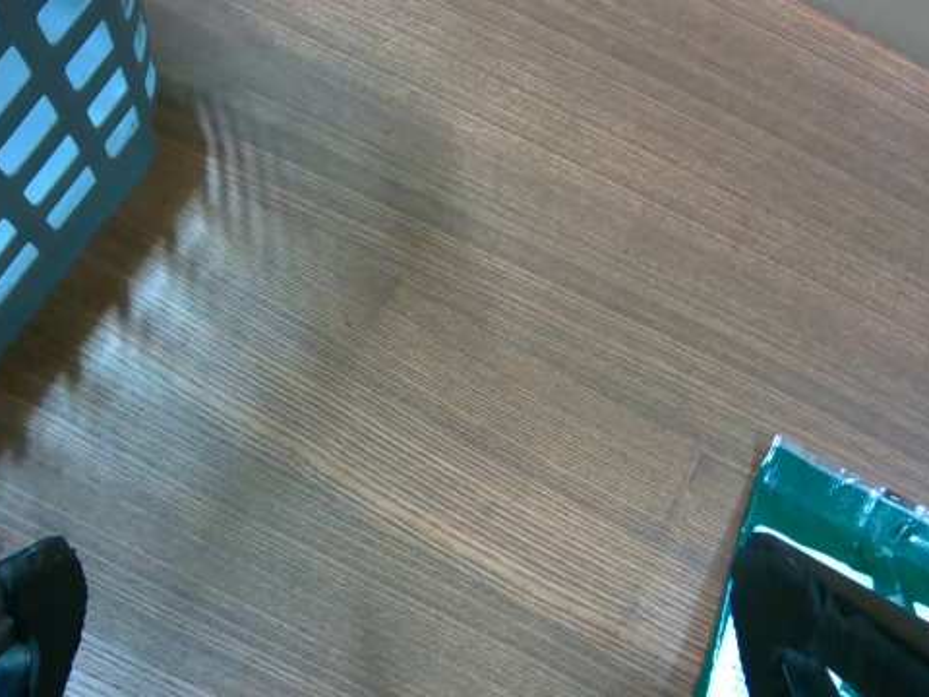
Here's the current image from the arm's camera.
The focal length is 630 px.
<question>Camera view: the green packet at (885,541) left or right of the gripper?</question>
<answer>Right.</answer>
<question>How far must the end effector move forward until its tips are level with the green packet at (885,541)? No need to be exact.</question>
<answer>15 cm more.</answer>
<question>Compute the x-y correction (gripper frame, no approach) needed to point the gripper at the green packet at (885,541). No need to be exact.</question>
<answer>It's 22 cm to the right and 14 cm down.</answer>
